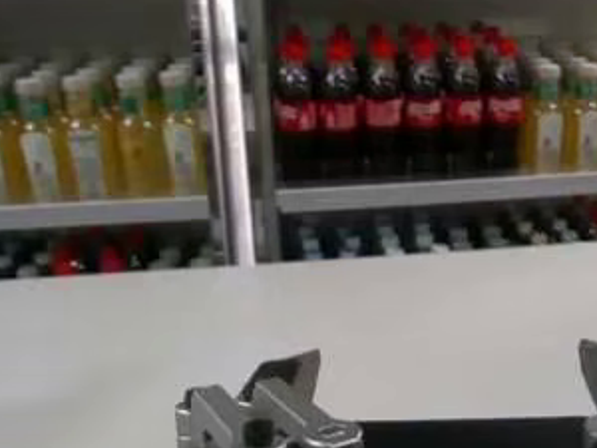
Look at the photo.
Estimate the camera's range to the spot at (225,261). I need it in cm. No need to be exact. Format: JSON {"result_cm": 107}
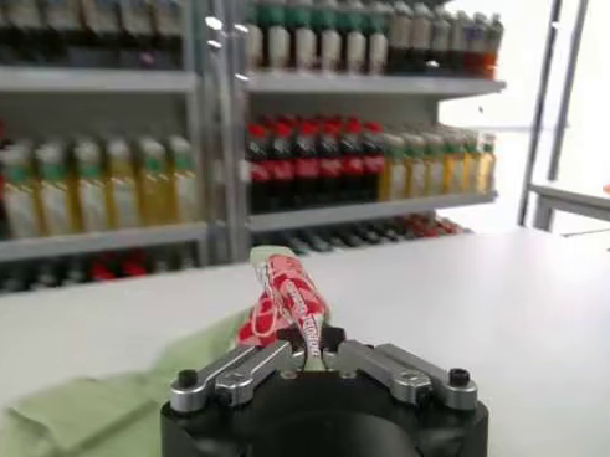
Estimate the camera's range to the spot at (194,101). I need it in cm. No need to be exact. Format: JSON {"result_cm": 124}
